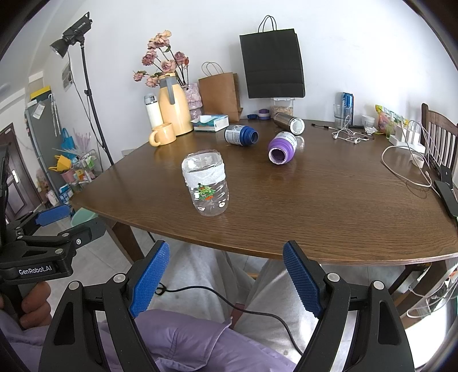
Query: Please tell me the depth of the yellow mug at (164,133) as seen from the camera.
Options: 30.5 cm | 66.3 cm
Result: 66.3 cm
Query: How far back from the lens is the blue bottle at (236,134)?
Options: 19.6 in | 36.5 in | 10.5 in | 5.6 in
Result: 19.6 in
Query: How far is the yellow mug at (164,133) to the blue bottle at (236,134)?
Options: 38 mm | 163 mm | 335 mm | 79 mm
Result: 335 mm
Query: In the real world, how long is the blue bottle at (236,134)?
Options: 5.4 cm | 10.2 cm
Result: 10.2 cm
